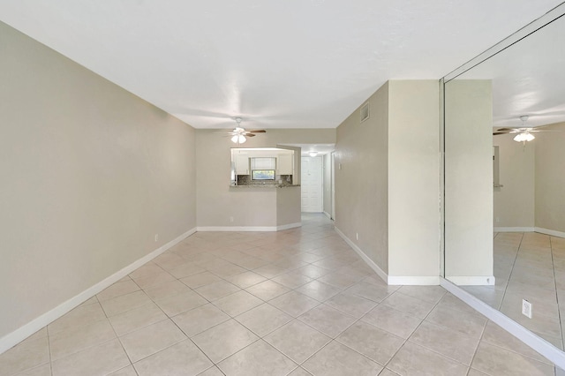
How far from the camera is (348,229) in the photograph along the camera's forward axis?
14.9 ft

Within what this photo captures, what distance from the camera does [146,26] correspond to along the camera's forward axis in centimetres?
175

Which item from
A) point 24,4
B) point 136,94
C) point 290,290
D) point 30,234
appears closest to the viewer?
point 24,4

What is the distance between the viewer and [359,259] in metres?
3.69

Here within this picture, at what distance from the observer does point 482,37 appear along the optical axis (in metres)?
1.91

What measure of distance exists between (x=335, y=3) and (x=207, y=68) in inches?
59.4

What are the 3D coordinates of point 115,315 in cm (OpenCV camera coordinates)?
(-166, 127, 219)

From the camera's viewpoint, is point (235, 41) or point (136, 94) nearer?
point (235, 41)

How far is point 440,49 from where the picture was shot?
210 cm

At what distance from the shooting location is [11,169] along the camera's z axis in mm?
1786

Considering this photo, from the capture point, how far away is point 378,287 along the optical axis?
9.02 feet

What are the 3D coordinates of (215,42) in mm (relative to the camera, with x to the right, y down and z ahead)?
(-601, -1310, 1984)

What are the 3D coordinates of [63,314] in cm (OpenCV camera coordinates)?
(-217, 126, 218)

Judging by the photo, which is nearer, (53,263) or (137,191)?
(53,263)

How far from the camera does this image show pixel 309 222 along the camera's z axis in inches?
272

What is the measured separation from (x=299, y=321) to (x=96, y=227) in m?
2.56

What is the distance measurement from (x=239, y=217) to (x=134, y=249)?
265 cm

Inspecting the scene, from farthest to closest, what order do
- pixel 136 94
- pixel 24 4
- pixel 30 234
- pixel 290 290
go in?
pixel 136 94, pixel 290 290, pixel 30 234, pixel 24 4

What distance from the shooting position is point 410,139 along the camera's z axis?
2779mm

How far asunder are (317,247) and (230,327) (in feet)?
8.86

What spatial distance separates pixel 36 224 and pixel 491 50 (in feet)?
14.8

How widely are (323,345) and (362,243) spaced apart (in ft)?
7.32

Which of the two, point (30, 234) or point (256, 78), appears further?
point (256, 78)
